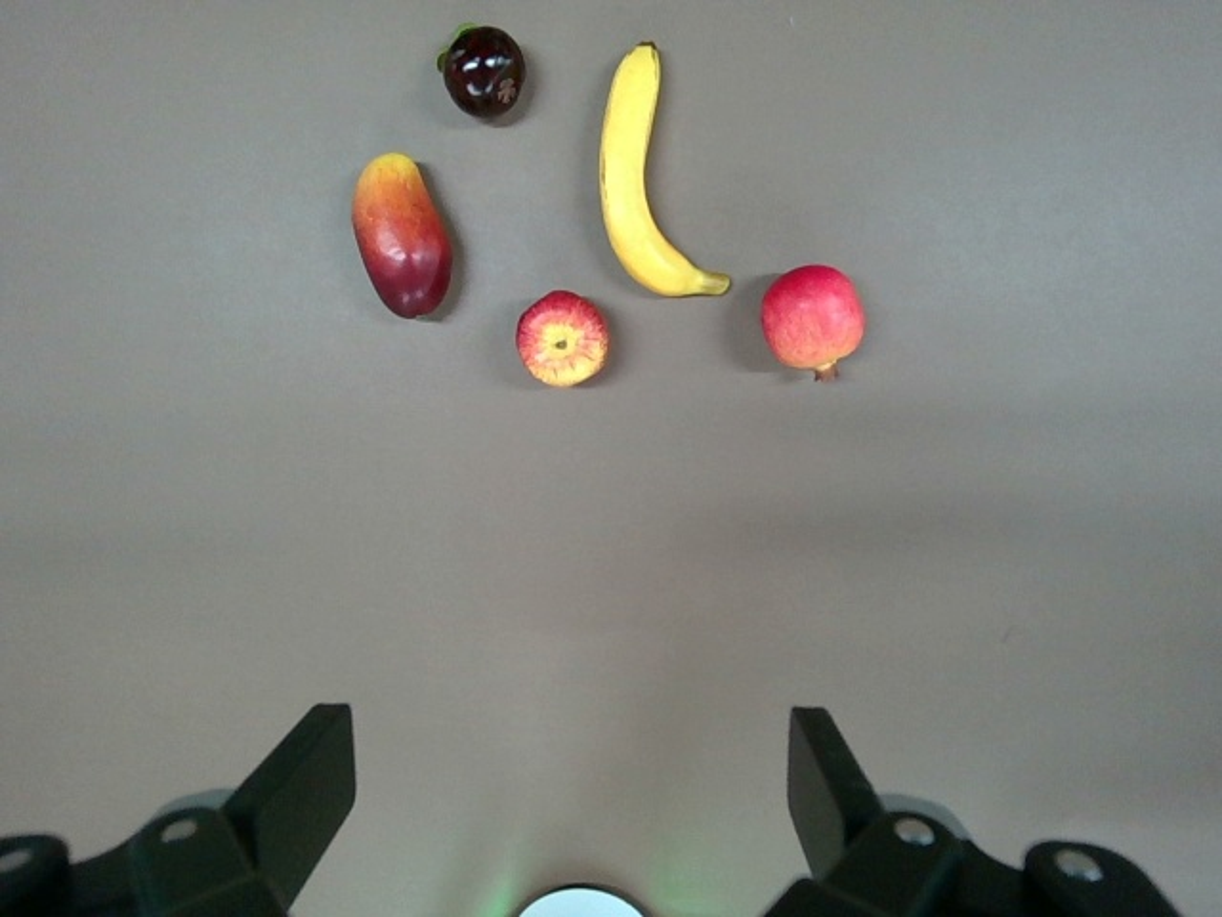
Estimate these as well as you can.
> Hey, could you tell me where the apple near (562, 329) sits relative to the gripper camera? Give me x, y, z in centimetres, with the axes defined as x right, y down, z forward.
(-4.1, -10.2, 55.0)
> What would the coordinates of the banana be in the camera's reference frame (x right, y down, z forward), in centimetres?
(2.2, -16.2, 56.0)
